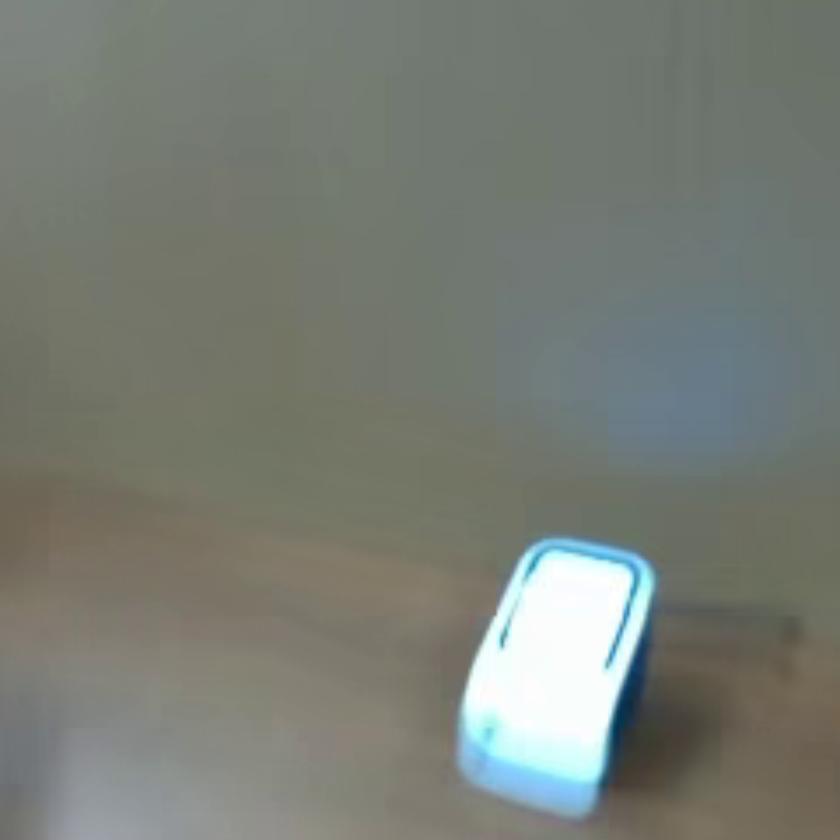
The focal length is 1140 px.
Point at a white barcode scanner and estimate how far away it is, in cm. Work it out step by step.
Location: (554, 680)
Edge pixels: (509, 796), (610, 546)
Size in pixels = √((610 − 509)² + (796 − 546)²) = 270 px
True size ≈ 16.7 cm
Distance = focal length × true size ÷ size in pixels = 1140 × 16.7 ÷ 270 = 70.5 cm
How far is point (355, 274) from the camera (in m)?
0.792
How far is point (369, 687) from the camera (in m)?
0.768
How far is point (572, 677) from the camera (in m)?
0.669
